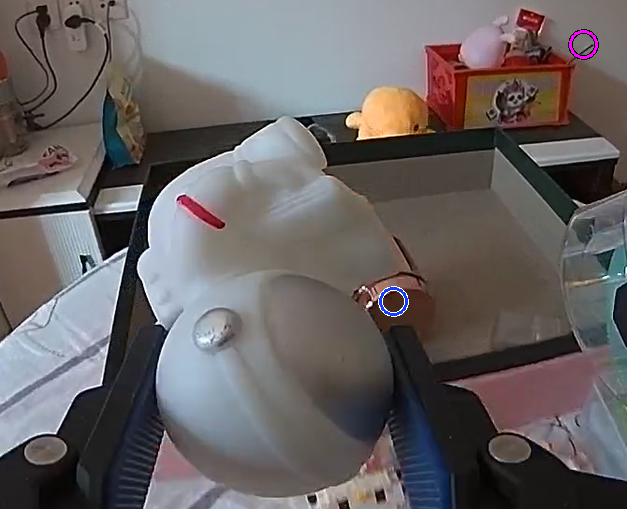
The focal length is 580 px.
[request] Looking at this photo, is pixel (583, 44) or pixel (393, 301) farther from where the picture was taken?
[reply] pixel (583, 44)
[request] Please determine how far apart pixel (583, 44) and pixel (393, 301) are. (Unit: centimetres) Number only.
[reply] 147.5
